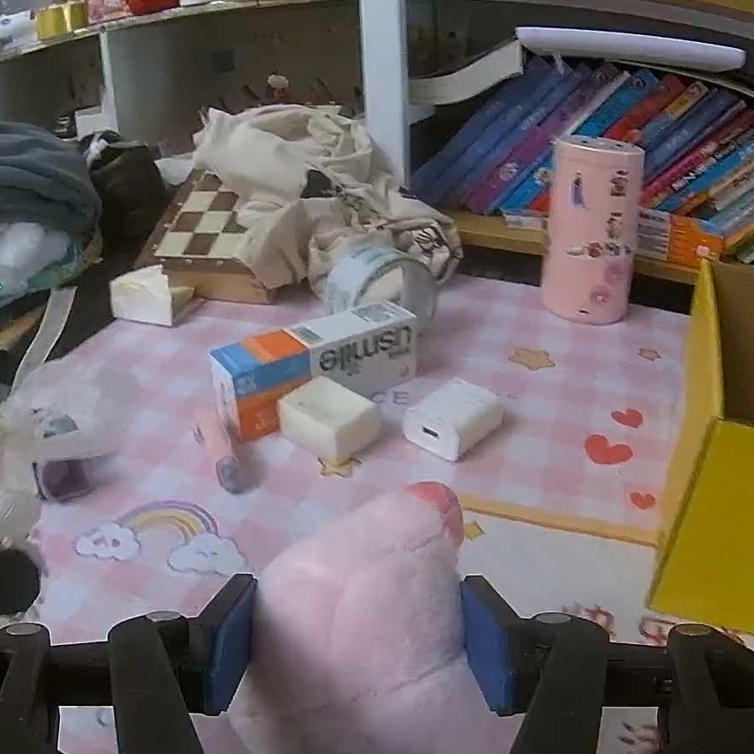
- After applying np.flipud to the image, which would appear higher, the pink plush toy or the white charger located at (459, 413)?
- The pink plush toy
- If a photographer sorted just the pink plush toy and the white charger into near and far layers, would the pink plush toy go in the background or the foreground?
- The foreground
